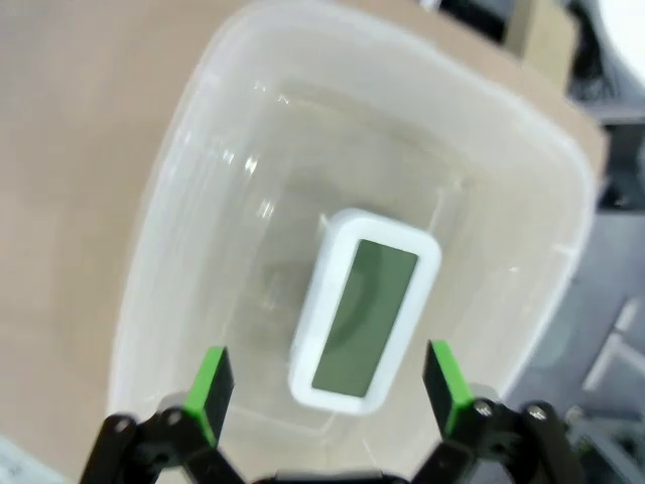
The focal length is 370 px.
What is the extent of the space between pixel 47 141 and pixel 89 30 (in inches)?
3.73

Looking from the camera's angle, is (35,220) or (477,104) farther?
(35,220)

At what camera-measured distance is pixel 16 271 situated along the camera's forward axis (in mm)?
249

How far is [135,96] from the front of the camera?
22.6 centimetres

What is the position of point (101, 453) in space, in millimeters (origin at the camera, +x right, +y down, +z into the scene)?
(-60, 55, 76)

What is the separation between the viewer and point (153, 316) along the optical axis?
0.877 ft

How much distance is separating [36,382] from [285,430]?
265mm

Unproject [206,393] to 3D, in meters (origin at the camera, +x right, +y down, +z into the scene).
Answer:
(-0.037, 0.046, 0.106)

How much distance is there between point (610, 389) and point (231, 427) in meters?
2.126

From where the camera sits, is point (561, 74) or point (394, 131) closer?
point (394, 131)

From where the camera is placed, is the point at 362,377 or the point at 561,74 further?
the point at 561,74

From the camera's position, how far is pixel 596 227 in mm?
1226

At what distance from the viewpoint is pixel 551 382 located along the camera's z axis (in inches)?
54.85

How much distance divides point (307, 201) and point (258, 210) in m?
0.035

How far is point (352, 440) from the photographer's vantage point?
0.959 ft

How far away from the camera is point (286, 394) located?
292mm

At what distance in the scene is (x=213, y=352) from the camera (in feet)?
0.418

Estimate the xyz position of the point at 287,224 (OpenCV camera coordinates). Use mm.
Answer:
(-25, -18, 257)

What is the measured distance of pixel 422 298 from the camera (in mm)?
225

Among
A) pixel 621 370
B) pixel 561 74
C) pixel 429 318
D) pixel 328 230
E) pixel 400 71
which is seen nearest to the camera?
pixel 400 71

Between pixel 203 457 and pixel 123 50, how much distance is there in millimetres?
270

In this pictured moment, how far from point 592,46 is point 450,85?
1555 millimetres

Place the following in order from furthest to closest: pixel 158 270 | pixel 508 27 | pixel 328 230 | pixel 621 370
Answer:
1. pixel 621 370
2. pixel 508 27
3. pixel 158 270
4. pixel 328 230
